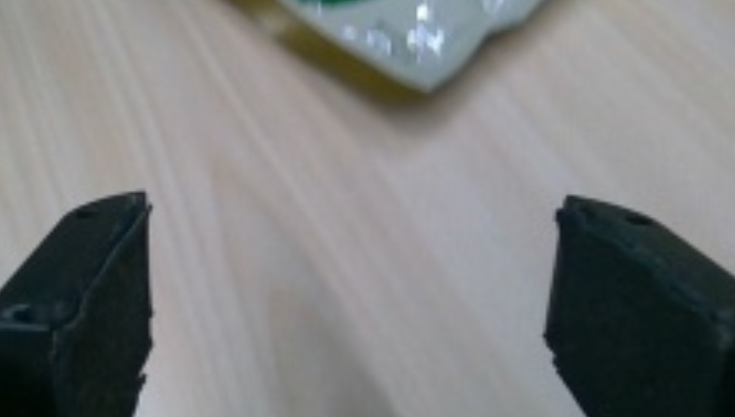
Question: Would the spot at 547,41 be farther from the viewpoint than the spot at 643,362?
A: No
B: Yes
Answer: B

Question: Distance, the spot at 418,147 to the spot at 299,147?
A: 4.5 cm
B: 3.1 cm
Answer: B

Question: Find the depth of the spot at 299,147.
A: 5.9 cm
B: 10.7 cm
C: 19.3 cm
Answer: C

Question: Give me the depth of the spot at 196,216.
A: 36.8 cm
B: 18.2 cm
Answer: B

